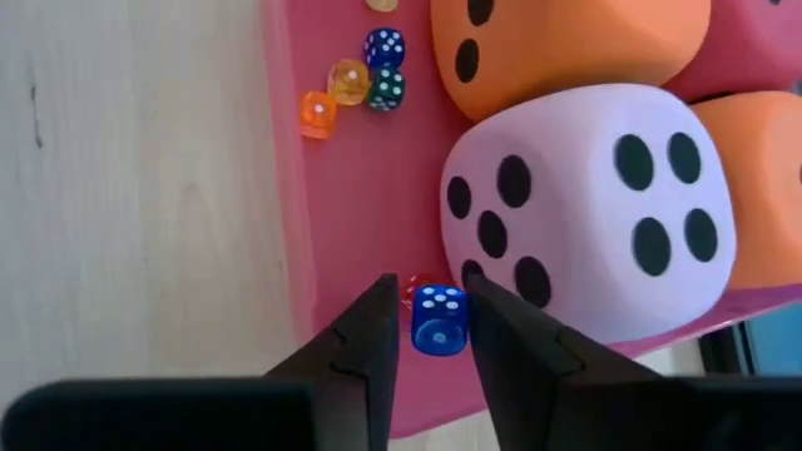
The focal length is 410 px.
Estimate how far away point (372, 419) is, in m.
0.065
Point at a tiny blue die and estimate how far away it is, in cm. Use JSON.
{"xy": [439, 318], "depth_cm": 10.0}
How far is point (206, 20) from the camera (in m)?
0.157
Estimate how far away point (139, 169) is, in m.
0.141
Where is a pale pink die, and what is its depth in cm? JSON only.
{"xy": [583, 213], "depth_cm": 11.7}
